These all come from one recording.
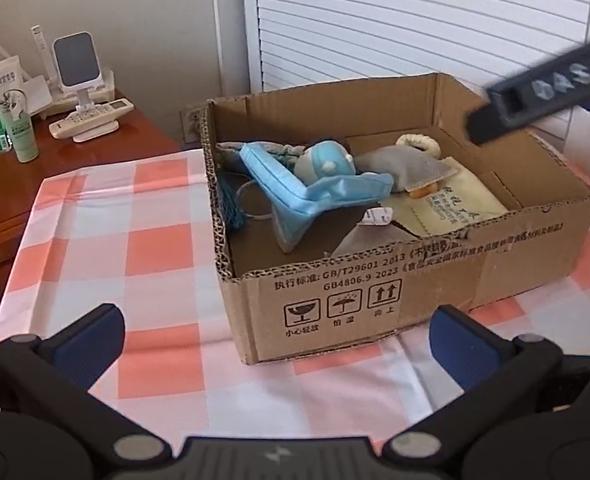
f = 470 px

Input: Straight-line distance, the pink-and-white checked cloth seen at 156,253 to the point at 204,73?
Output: 30 in
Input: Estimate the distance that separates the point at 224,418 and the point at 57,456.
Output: 9 in
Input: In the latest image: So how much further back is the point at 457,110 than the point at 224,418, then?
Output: 7 in
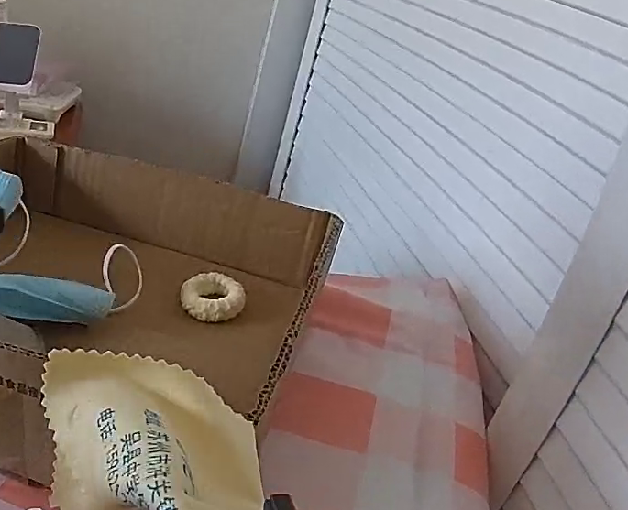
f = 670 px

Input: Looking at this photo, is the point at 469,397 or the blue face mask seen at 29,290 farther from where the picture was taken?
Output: the point at 469,397
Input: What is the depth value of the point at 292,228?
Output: 19 in
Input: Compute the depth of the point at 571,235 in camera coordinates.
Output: 18 in
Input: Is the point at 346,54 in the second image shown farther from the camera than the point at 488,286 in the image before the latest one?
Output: yes
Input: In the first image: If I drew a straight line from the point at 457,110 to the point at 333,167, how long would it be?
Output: 7 in
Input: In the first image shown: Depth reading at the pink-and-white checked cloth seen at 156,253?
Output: 15 in
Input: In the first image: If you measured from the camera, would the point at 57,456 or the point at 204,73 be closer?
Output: the point at 57,456
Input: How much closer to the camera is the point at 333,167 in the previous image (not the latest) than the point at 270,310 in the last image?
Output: 4 in
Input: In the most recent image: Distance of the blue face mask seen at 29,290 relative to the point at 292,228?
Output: 8 in
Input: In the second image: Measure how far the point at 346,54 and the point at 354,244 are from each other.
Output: 11 in
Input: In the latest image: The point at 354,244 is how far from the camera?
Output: 32 in
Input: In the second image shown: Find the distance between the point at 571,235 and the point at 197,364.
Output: 11 in
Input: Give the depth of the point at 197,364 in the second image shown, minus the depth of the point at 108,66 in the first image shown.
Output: -20 in
